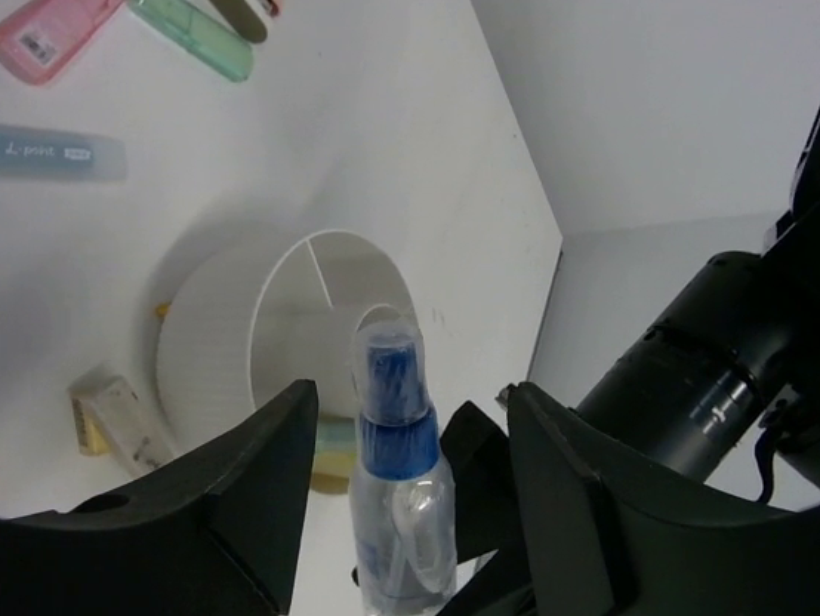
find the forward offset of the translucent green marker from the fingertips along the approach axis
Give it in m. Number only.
0.277
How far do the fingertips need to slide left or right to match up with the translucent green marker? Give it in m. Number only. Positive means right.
-0.133
